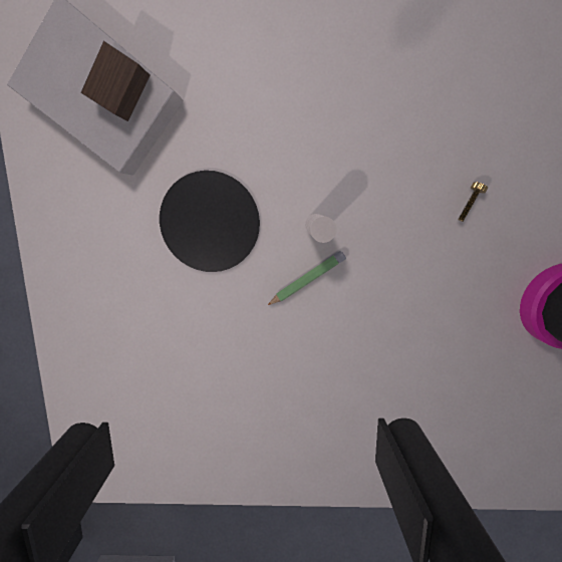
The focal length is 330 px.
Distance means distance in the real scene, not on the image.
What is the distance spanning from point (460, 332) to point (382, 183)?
18.4cm

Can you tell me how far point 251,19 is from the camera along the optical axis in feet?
0.972

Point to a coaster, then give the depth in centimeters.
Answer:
(209, 221), 33.3 centimeters

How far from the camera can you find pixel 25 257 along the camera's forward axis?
1.137 ft

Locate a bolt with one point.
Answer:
[477, 191]

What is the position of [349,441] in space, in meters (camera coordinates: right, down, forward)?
(0.082, 0.191, 0.395)

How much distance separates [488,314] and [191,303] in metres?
0.321

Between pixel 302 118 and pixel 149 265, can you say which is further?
pixel 149 265

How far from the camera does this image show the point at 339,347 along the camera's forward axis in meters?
0.368

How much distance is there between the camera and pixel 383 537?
1574 mm

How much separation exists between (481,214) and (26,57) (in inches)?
17.17

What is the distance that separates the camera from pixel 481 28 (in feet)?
0.974

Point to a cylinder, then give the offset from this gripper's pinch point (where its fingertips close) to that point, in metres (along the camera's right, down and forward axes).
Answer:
(320,228), offset (0.043, -0.090, 0.174)

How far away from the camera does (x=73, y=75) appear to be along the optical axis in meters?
0.281

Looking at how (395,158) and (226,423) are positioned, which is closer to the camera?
(395,158)

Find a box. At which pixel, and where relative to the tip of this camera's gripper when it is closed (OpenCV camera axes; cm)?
(63, 79), offset (-17.4, -21.8, 18.5)

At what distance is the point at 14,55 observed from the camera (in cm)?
30.4

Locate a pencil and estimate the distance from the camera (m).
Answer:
(308,277), 0.340 m

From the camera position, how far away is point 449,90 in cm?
30.8

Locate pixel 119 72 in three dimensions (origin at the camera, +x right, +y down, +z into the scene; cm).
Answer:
(-12.6, -16.3, 25.9)

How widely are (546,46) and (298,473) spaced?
509 mm

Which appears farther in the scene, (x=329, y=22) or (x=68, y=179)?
(x=68, y=179)

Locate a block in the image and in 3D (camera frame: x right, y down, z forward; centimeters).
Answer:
(115,81), at (-13.0, -15.7, 26.1)
